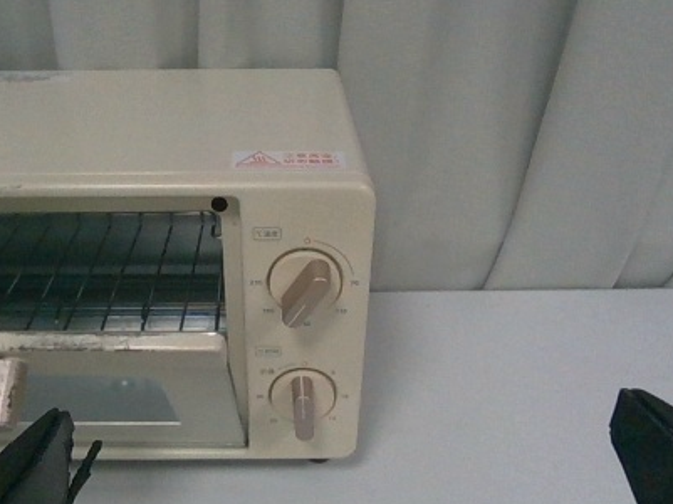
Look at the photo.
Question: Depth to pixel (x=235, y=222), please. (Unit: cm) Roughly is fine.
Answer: 31 cm.

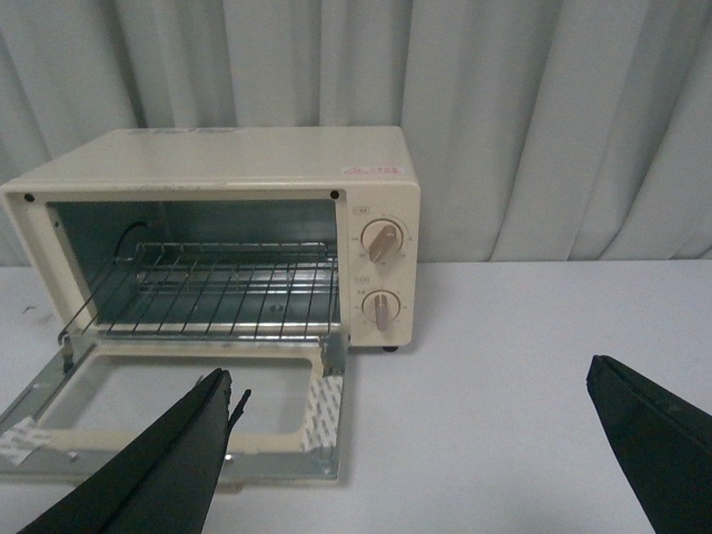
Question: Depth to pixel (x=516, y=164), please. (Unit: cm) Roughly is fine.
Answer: 53 cm.

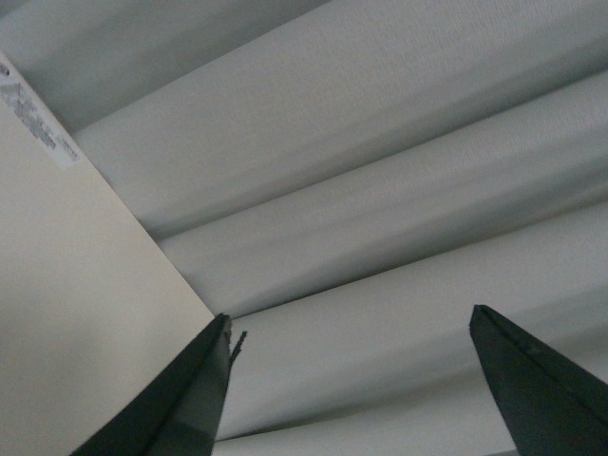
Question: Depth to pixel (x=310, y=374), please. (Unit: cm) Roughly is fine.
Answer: 37 cm.

